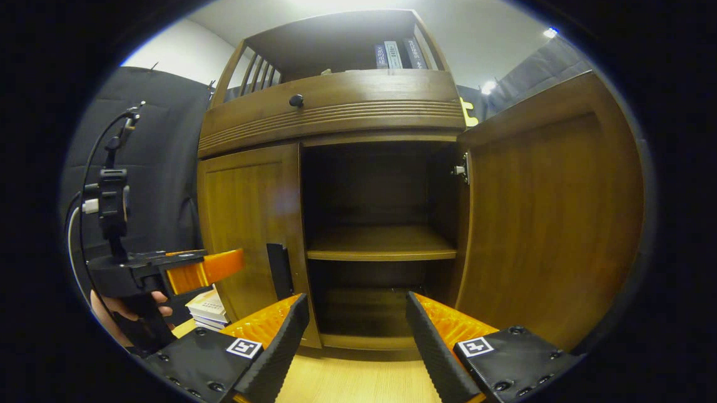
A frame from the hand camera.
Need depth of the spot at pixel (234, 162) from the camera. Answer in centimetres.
The spot at pixel (234, 162) sits about 34 centimetres away.
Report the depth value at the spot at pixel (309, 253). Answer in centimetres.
I'd say 35 centimetres.
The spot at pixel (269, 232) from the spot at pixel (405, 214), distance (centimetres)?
approx 45 centimetres
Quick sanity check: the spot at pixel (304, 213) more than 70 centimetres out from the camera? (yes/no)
no
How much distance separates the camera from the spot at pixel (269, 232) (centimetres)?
34 centimetres or so.
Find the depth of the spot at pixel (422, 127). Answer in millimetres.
About 291 millimetres.
